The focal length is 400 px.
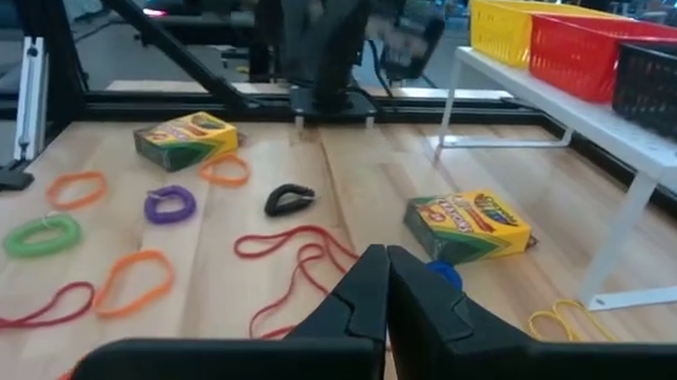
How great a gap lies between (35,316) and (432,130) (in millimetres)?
523

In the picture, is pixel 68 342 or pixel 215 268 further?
pixel 215 268

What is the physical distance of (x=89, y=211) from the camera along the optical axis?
38.0 cm

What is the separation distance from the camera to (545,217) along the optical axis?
0.423 meters

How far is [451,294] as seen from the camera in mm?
74

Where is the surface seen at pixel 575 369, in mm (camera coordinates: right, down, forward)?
(21, 16, 33)

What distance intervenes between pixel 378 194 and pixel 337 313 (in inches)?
14.87

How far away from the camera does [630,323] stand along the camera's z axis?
0.988 ft

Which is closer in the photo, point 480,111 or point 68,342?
point 68,342

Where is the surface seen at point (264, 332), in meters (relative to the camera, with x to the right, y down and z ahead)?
(-0.052, 0.100, 0.277)

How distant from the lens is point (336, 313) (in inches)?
2.62

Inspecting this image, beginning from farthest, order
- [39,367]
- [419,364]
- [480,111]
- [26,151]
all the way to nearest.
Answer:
[480,111], [26,151], [39,367], [419,364]

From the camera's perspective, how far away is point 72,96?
21.01 inches

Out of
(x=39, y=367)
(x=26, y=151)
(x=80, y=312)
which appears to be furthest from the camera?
(x=26, y=151)

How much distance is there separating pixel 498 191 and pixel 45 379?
1.472 ft

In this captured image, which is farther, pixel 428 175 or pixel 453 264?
pixel 428 175

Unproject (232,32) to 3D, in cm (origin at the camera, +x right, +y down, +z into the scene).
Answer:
(-24.3, -36.5, 92.4)

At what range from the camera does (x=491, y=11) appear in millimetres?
439

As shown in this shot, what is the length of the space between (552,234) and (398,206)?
0.162 meters

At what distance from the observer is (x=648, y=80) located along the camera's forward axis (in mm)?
275

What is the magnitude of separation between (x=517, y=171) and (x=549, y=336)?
275 millimetres

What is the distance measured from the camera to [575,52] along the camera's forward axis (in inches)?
13.33

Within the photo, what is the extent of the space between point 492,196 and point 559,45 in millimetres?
155
